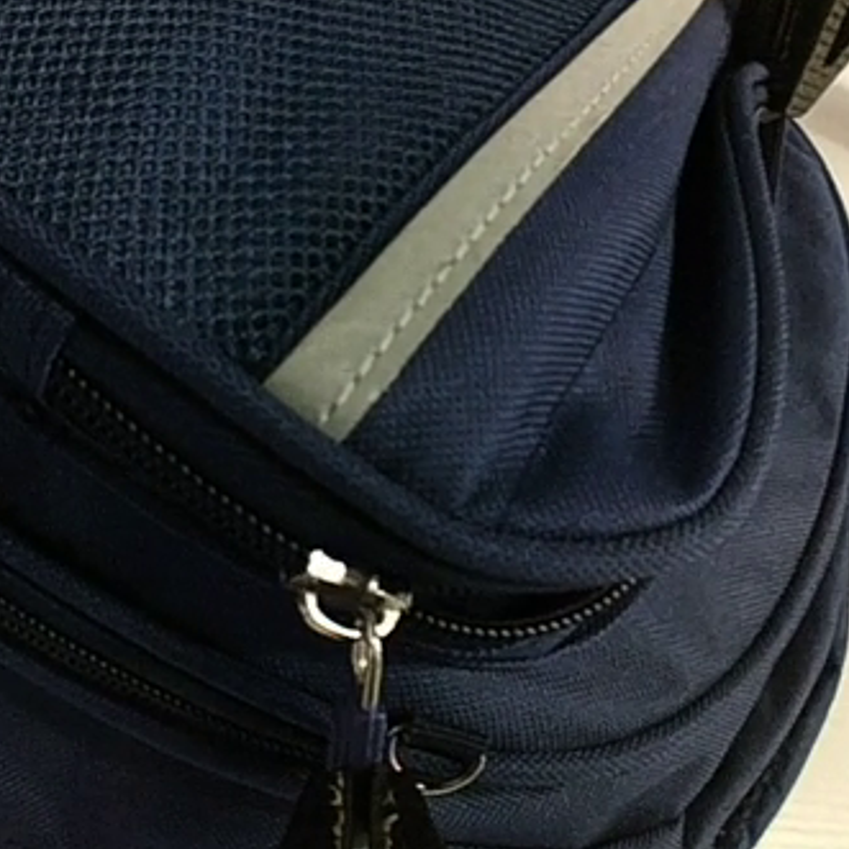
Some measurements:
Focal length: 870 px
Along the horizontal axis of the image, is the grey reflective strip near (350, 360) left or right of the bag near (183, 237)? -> right
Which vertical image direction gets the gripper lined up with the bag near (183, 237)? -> up
